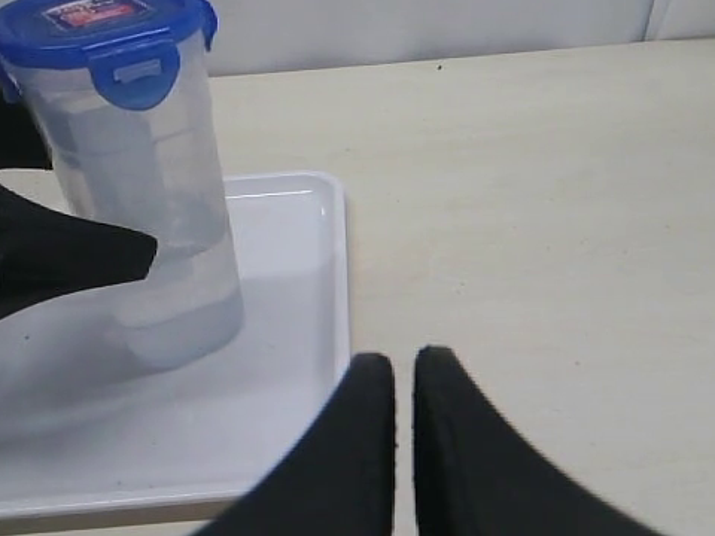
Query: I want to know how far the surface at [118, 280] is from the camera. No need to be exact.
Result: About 12 inches
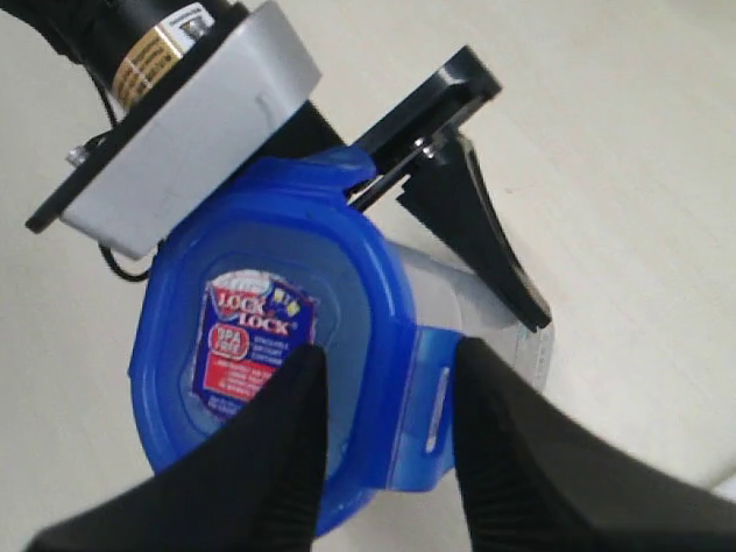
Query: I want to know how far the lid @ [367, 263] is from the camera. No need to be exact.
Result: About 5 inches
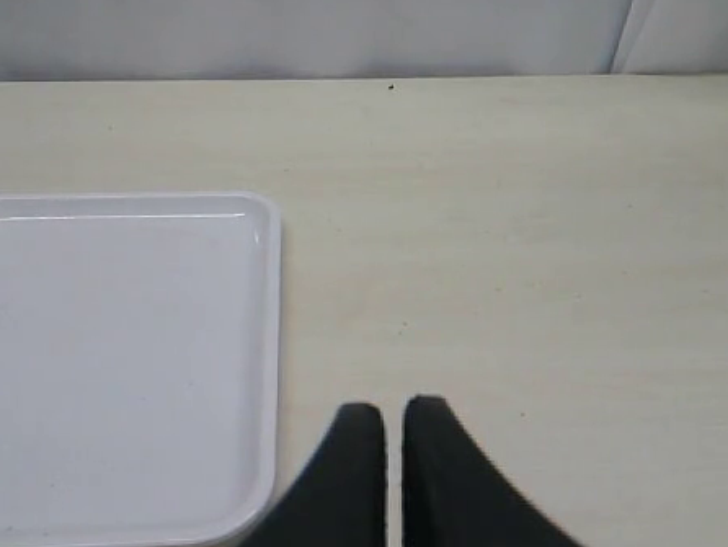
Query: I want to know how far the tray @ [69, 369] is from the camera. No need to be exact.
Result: About 15 inches
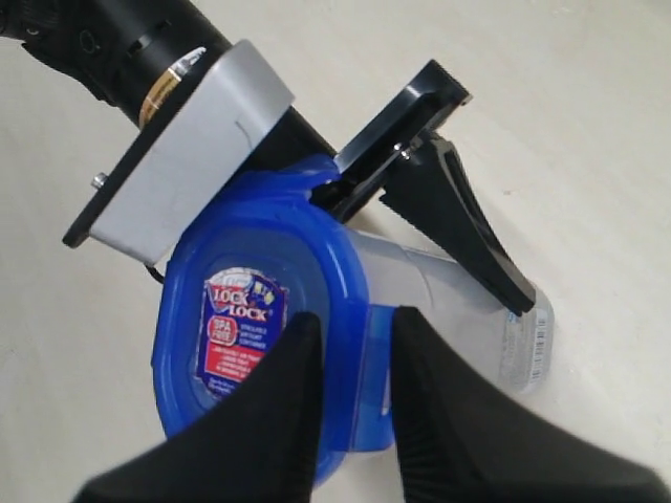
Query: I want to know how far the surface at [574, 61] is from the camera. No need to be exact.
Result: About 11 inches
